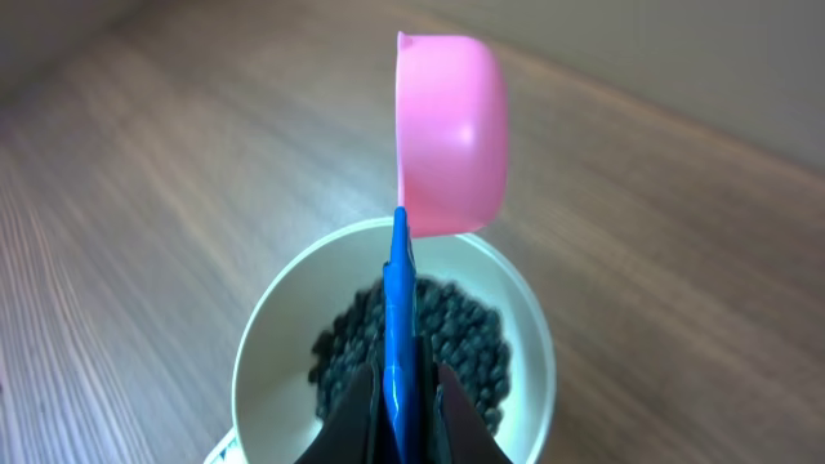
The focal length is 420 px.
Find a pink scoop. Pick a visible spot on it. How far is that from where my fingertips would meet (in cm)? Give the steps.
Where the fingertips would meet: at (407, 384), depth ≈ 9.5 cm
Pink scoop: at (451, 92), depth ≈ 12.9 cm
Forward = object depth − fingertip depth = 12.9 − 9.5 = 3.4 cm
Right of the fingertips ≈ 1.4 cm
Down from the fingertips ≈ -7.8 cm
Straight-line distance = √(forward² + right² + down²) = √(3.4² + 1.4² + (-7.8)²) = 8.6 cm
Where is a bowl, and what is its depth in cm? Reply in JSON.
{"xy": [337, 268], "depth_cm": 27.5}
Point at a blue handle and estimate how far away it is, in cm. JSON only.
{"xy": [400, 270], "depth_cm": 9.5}
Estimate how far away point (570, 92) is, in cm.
40.5
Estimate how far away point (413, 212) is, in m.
0.137
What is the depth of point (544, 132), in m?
0.388
